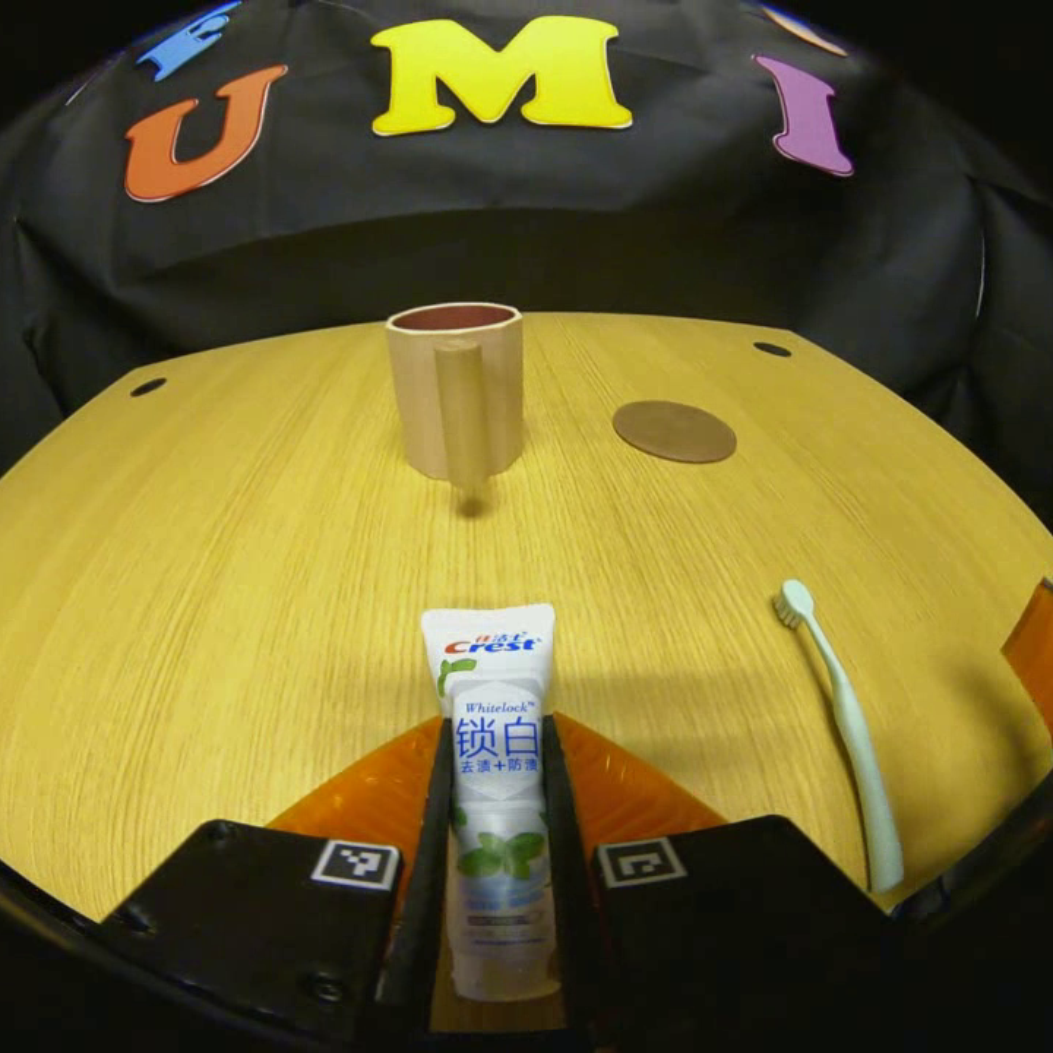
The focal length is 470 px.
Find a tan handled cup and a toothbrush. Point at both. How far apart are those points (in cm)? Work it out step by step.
Tan handled cup: pixel (457, 353), depth ≈ 20.5 cm
Toothbrush: pixel (794, 604), depth ≈ 18.7 cm
Difference in the image plane ≈ 20.8 cm
Depth difference = 20.5 - 18.7 = 1.8 cm
Total distance = √(difference in the image plane² + depth difference²) = √(20.8² + 1.8²) = 20.9 cm
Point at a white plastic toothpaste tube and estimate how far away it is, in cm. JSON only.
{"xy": [489, 645], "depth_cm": 15.9}
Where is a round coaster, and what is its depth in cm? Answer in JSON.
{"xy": [672, 429], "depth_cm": 32.6}
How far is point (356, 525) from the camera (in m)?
0.25
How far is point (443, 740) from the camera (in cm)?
12.9
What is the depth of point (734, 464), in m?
0.29
